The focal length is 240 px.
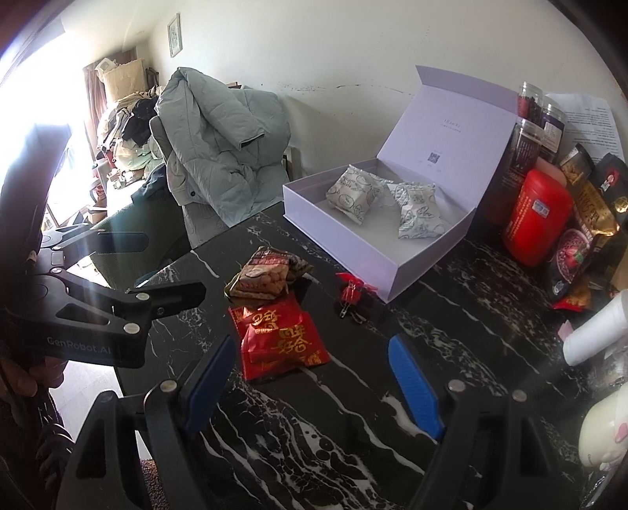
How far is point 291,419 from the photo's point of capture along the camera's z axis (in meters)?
0.186

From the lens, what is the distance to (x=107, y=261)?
2.494 feet

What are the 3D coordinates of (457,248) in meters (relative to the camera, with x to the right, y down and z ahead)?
(0.233, -0.037, 0.334)

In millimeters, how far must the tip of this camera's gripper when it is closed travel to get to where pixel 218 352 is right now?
53

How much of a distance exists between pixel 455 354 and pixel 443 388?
19.0 centimetres

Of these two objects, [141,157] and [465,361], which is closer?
[465,361]

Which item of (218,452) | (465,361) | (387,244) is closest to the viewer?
(218,452)

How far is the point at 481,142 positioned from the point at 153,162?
6.709 ft

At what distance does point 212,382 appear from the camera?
0.274 ft

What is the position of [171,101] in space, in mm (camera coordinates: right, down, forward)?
(-480, -586, 567)

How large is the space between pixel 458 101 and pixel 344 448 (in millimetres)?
574

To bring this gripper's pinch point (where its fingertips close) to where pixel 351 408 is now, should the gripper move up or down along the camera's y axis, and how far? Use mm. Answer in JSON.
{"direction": "down", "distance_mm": 87}

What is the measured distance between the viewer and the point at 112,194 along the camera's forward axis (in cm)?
145.1

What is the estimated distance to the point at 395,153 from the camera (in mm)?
412

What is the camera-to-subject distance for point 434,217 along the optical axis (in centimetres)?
31.9

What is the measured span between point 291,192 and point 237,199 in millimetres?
497

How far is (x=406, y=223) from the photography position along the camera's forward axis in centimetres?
33.6

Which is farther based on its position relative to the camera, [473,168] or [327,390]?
[473,168]

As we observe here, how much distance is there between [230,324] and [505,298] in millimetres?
368

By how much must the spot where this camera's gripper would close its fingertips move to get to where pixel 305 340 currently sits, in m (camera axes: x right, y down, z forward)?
(-0.007, 0.028, 0.089)

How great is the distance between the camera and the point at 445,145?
0.344 meters

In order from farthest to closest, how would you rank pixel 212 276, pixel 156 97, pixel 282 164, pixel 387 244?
pixel 156 97
pixel 282 164
pixel 387 244
pixel 212 276

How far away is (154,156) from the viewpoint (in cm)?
145.7

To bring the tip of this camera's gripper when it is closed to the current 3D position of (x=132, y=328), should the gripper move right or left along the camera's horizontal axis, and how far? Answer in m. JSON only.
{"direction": "left", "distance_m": 0.075}

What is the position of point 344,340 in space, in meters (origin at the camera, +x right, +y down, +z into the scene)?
(0.034, 0.071, 0.242)

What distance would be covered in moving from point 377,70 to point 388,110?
13.2 cm

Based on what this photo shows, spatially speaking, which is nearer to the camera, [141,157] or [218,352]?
[218,352]
